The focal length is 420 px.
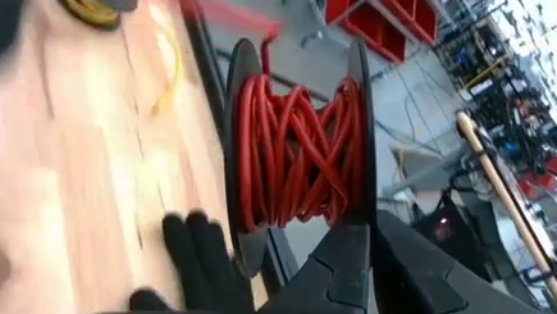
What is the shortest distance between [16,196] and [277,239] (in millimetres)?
235

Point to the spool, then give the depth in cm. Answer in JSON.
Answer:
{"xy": [246, 113], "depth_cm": 11.4}

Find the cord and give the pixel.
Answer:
(297, 158)

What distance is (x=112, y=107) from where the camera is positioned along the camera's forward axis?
39.9 centimetres

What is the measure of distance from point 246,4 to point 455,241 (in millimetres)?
1900

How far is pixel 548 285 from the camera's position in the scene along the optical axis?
5.771 feet

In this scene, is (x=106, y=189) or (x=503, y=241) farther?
(x=503, y=241)

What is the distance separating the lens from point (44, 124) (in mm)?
341

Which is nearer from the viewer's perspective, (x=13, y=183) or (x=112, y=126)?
(x=13, y=183)

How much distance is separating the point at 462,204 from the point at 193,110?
7.231 ft

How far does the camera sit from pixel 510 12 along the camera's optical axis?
3.92 metres

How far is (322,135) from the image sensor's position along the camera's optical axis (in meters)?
0.11

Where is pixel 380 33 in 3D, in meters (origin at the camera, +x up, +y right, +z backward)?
(1.006, 0.841, -3.307)

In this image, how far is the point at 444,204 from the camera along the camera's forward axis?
234.1cm

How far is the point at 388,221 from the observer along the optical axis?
93 millimetres

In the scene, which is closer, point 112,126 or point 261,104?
point 261,104

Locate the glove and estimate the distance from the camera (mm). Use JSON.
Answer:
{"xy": [205, 260], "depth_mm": 366}

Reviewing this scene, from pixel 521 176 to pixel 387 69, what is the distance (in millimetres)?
1756

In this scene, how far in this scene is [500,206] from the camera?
7.314 ft

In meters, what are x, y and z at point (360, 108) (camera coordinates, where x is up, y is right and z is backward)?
(0.013, 0.022, -0.109)
